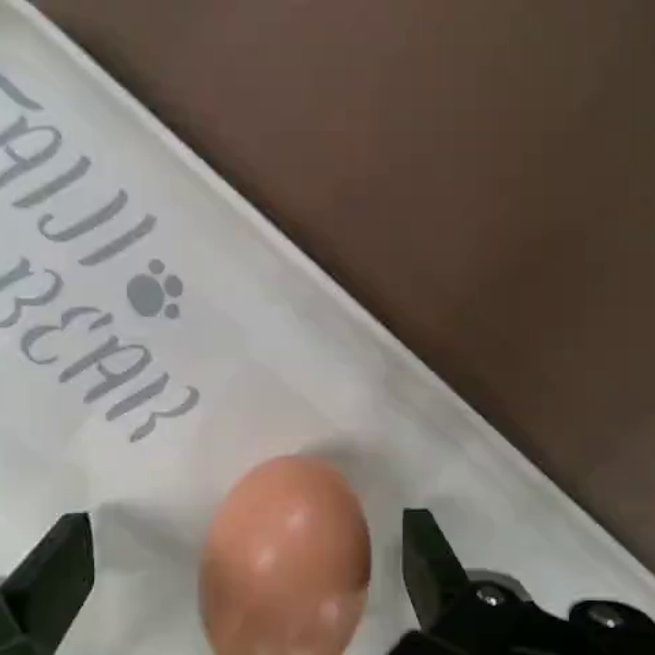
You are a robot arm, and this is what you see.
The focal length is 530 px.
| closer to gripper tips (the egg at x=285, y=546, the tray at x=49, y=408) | The egg |
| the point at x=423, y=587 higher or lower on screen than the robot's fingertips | Lower |
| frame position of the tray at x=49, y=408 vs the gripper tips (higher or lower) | Higher |
